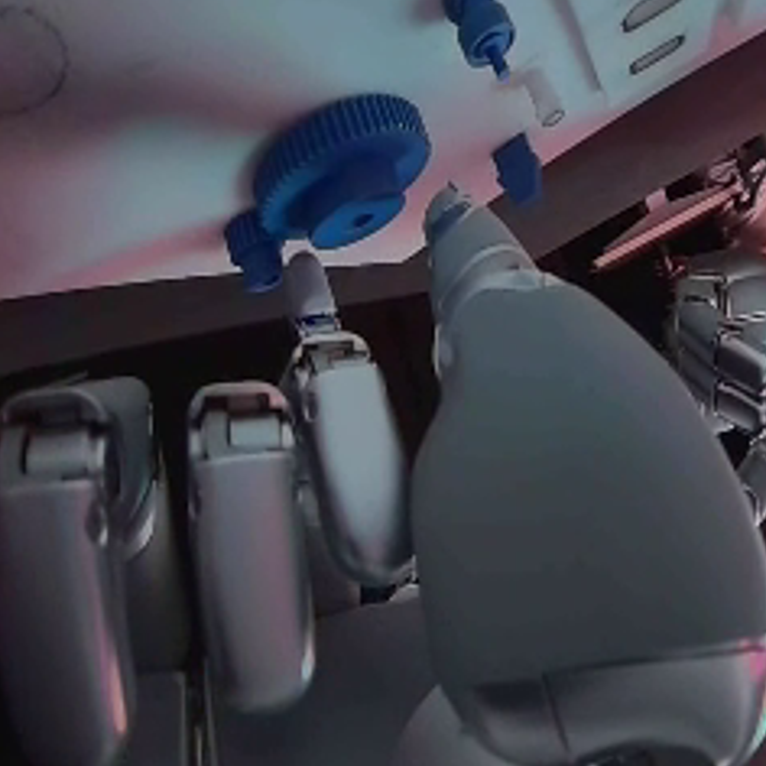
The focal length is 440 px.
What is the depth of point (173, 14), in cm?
6.6
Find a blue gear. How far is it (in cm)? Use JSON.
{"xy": [342, 173], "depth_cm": 12.5}
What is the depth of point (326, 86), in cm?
10.8
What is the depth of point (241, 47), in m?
0.082
